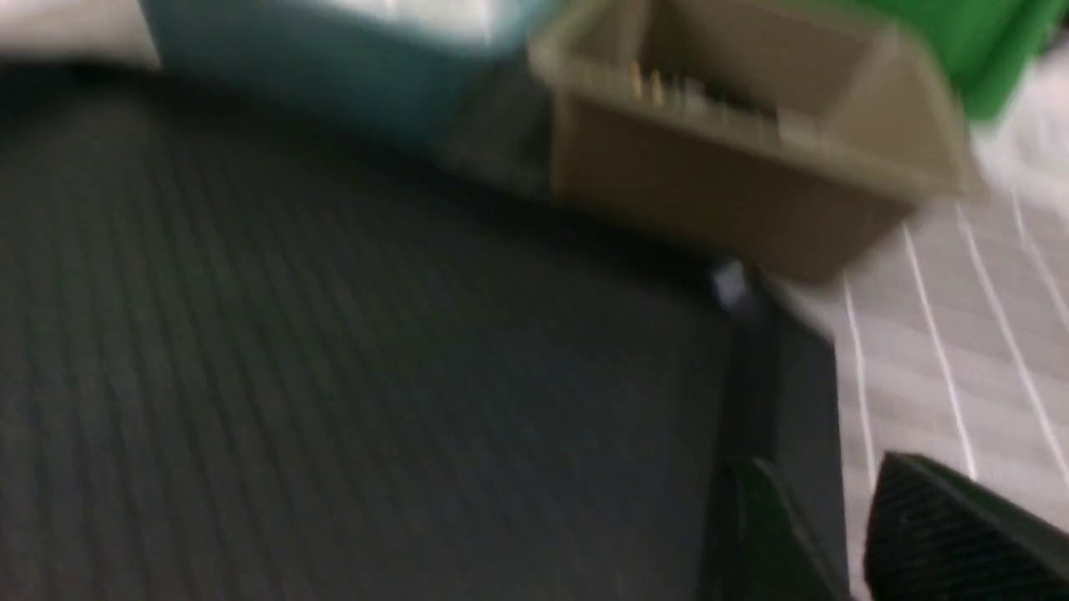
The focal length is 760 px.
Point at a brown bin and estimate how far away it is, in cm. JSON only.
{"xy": [734, 168], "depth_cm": 35.8}
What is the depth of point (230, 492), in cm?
23.6
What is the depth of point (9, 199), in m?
0.32
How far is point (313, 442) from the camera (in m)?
0.26
